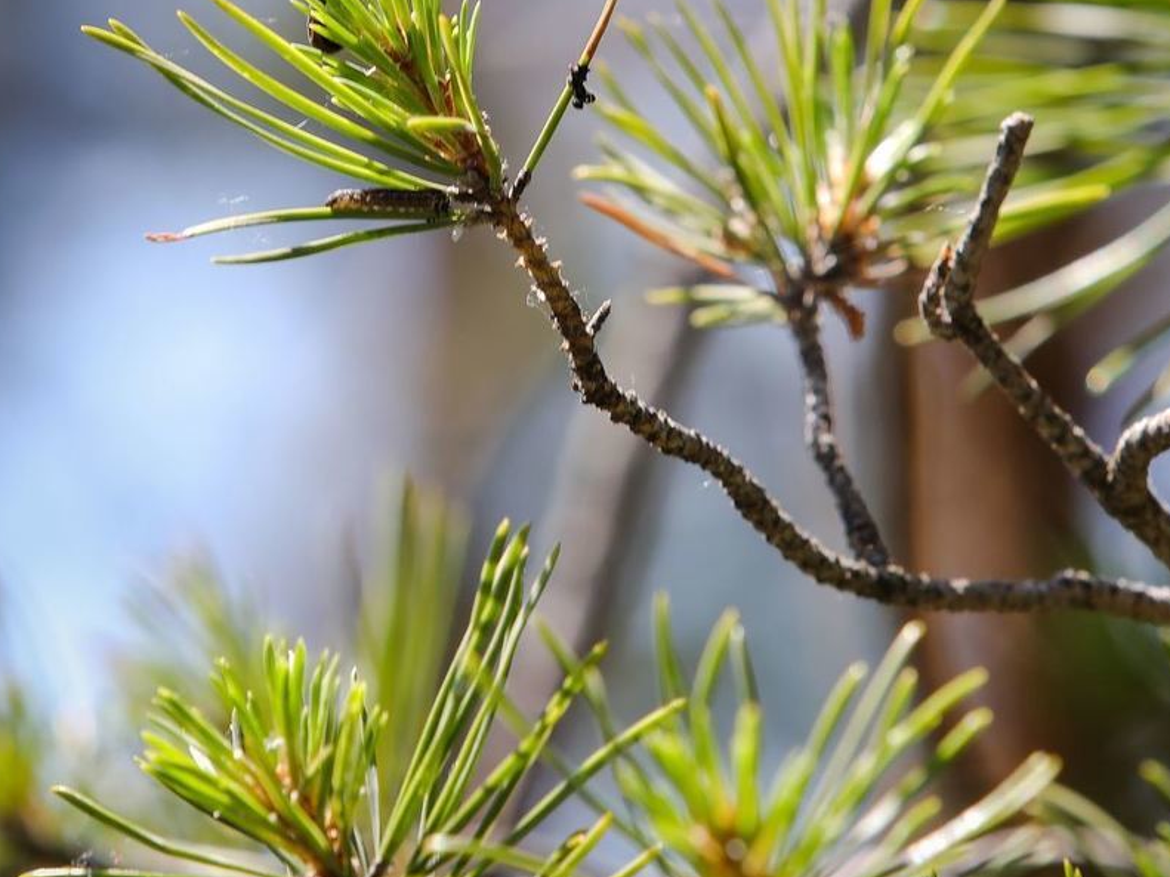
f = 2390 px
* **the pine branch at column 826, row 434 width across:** 0.004 m.
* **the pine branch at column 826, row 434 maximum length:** 0.043 m.
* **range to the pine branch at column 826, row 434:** 0.381 m.
